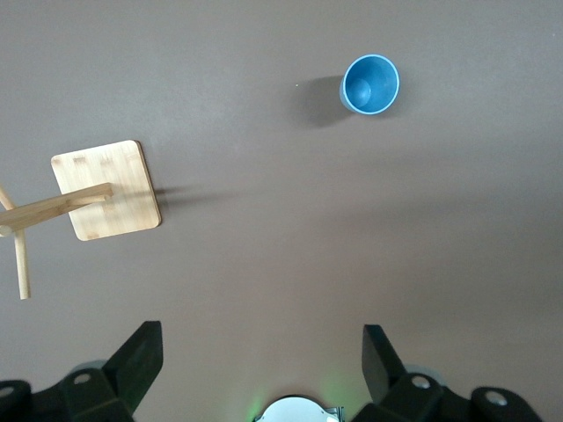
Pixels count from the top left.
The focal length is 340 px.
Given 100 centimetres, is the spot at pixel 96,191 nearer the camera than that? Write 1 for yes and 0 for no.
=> 1
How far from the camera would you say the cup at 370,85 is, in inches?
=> Around 22.3 inches
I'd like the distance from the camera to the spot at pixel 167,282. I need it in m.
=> Around 0.660 metres
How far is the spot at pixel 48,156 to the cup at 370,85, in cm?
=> Around 57.7 centimetres
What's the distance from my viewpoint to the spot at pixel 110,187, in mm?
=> Around 604 millimetres
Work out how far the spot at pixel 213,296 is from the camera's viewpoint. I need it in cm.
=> Around 66.6 centimetres
